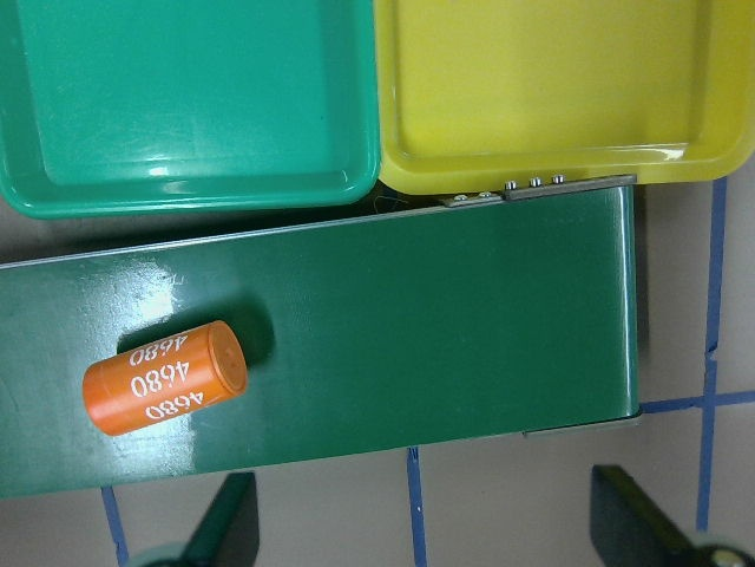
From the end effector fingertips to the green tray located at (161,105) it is 31.5 cm.
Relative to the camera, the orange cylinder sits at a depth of 30.9 cm.
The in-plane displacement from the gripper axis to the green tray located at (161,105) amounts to 15.9 cm to the left and 15.3 cm up.
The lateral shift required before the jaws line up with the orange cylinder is 11.9 cm to the left.
